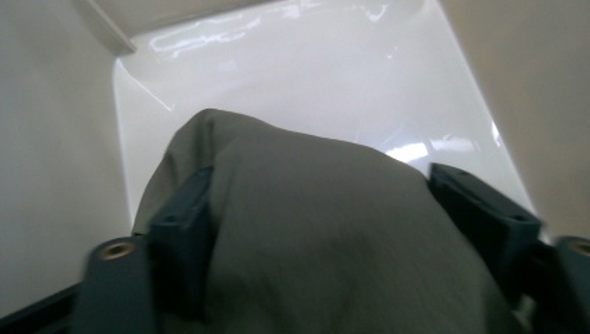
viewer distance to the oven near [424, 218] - no oven visible
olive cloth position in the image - [327, 235]
